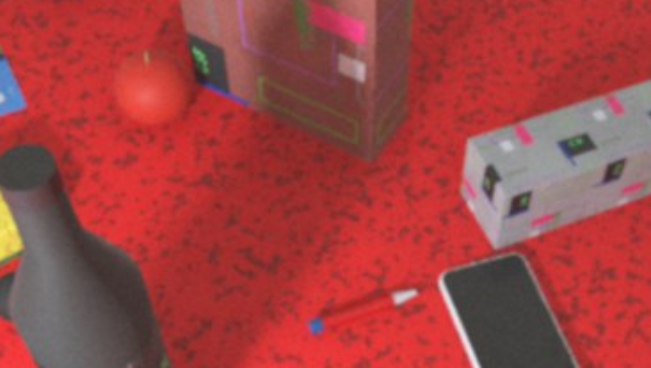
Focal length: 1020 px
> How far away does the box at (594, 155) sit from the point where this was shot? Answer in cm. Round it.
80 cm
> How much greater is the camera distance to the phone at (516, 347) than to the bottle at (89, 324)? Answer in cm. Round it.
20 cm
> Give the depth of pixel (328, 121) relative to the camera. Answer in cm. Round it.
88 cm
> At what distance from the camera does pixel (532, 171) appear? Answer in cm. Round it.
79 cm
